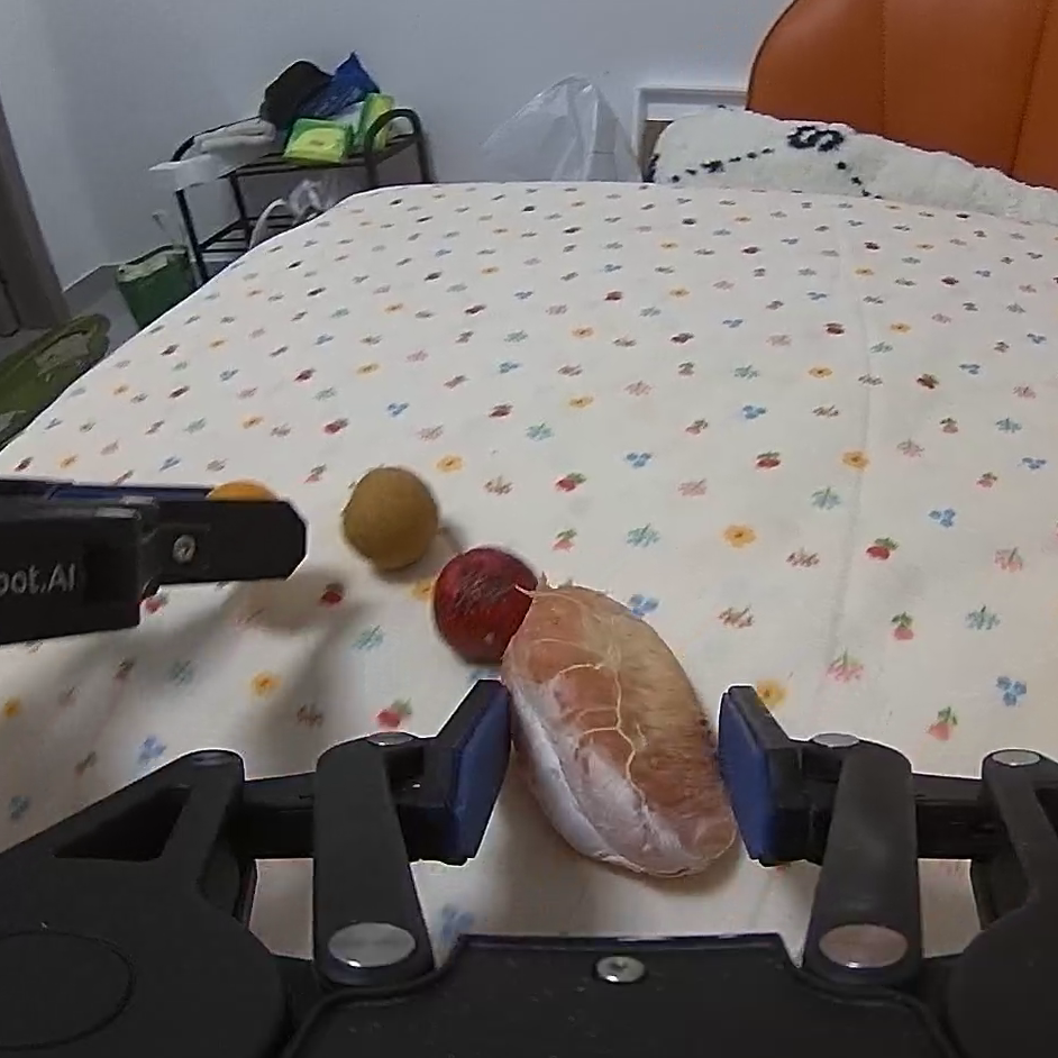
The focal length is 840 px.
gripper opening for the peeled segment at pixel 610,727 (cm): 3.1
